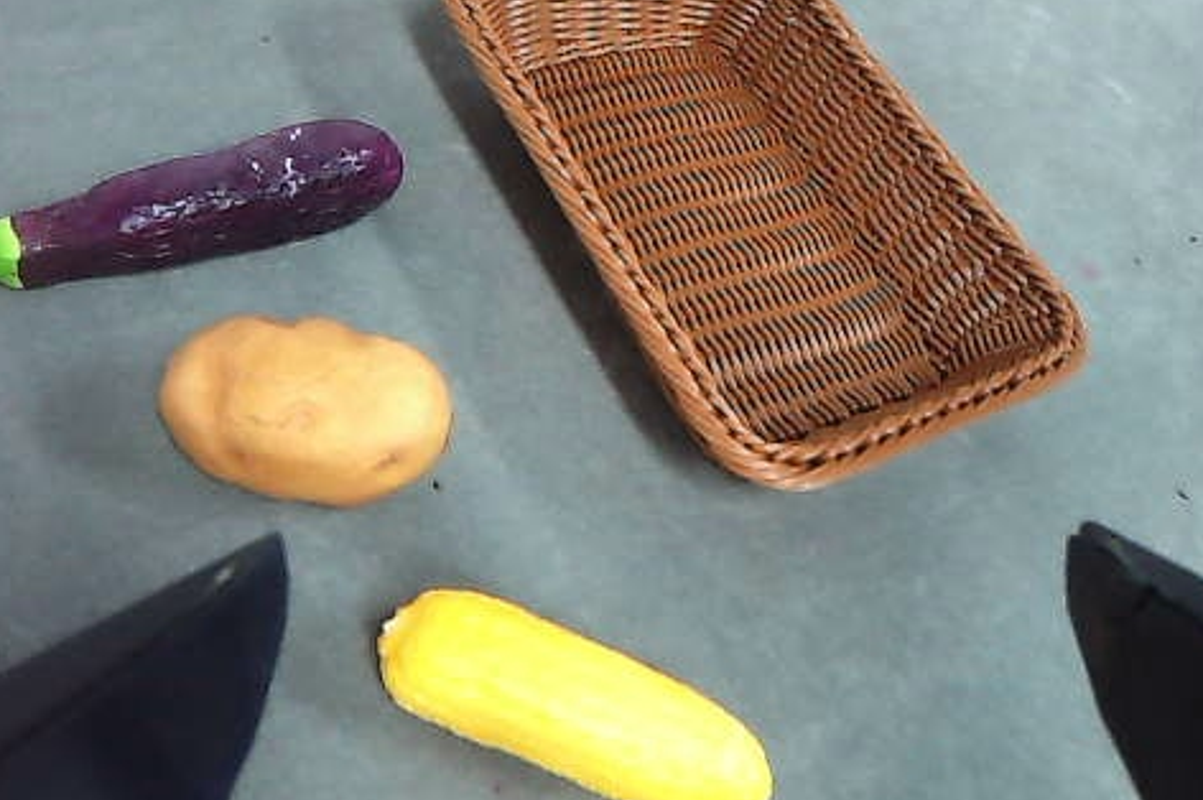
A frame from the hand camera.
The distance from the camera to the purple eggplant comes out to 43.5 centimetres.
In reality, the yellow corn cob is 4.2 centimetres wide.
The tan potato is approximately 6.1 centimetres in width.
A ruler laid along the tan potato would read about 9.4 centimetres.
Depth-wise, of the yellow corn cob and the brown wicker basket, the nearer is the yellow corn cob.
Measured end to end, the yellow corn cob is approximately 13.8 centimetres.
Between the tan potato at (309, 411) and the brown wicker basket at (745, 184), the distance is 26.8 centimetres.
